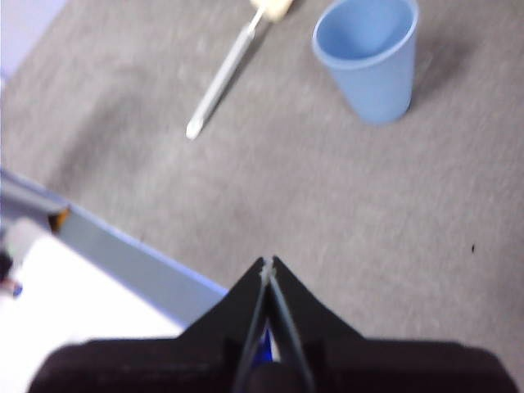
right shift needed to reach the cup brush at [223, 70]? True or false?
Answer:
false
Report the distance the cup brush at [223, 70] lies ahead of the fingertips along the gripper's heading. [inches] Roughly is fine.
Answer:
about 16 in
